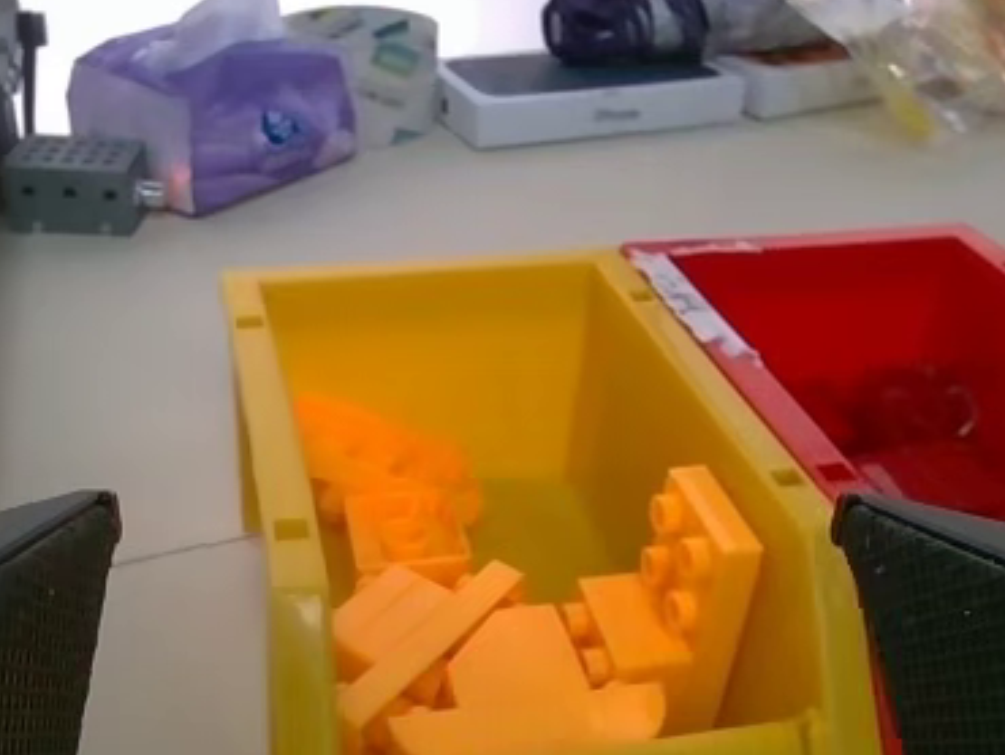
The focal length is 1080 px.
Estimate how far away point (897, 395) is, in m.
0.326
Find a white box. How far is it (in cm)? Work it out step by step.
Location: (498, 96)
Endpoints: (440, 105), (741, 80)
Span in pixels = √((741 − 440)² + (105 − 80)²) = 302 px
Real span ≈ 18.3 cm
Distance = focal length × real span ÷ span in pixels = 1080 × 18.3 ÷ 302 = 65.4 cm
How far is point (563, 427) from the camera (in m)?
0.339
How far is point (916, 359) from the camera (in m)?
0.348
